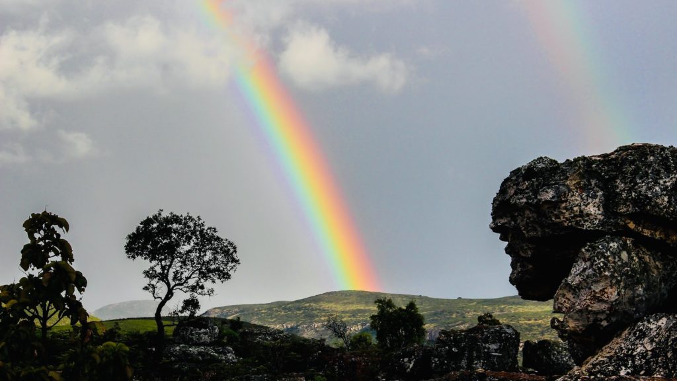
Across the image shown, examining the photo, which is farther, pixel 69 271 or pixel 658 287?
pixel 658 287

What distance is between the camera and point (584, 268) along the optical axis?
2289 centimetres

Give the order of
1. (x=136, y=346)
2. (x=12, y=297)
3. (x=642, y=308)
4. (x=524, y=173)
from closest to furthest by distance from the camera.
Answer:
(x=12, y=297), (x=642, y=308), (x=524, y=173), (x=136, y=346)

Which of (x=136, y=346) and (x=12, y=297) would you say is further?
(x=136, y=346)

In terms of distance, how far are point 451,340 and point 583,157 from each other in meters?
20.6

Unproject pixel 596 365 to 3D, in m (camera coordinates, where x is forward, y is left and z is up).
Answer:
(21.17, -10.49, -7.12)

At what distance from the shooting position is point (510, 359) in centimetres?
4072

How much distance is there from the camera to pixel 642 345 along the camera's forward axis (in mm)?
21047

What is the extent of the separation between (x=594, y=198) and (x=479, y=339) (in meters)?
19.8

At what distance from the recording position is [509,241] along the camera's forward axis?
97.1 feet

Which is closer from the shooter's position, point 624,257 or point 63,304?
point 63,304

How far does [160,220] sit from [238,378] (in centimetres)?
2834

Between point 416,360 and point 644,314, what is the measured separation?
22088 mm

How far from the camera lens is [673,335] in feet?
68.1

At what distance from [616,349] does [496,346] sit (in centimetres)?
1998

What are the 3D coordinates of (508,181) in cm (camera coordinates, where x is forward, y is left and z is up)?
(2831, -927, 49)

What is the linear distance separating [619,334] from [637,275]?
2666mm

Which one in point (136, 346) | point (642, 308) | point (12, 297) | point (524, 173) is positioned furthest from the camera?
point (136, 346)

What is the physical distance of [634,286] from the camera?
22.3 meters

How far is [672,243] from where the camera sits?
23469mm

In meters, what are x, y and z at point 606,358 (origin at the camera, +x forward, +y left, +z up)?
(21.23, -10.95, -6.87)

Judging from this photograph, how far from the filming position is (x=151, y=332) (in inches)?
2491

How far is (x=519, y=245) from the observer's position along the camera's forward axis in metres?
28.6
